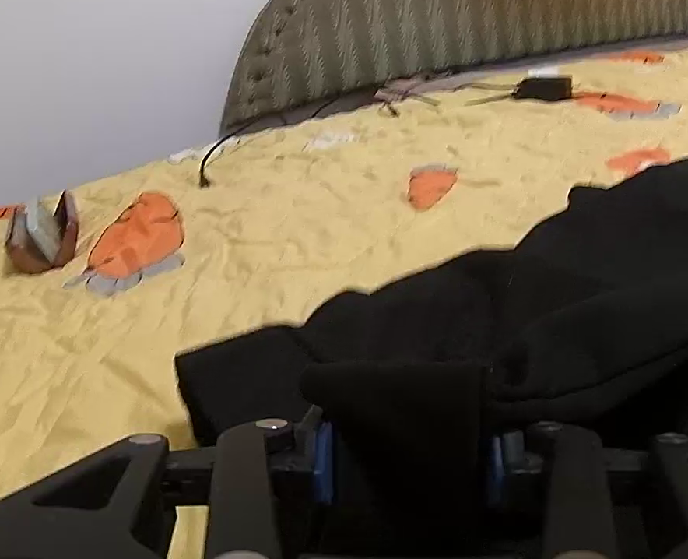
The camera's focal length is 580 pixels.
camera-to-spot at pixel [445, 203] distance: 16.5in
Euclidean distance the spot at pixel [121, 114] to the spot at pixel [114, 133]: 1.6in
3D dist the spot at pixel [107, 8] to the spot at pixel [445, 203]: 36.2in
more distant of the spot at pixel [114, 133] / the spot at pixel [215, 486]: the spot at pixel [114, 133]
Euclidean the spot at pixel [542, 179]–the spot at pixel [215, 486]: 16.1in
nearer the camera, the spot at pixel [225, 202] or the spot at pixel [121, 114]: the spot at pixel [225, 202]
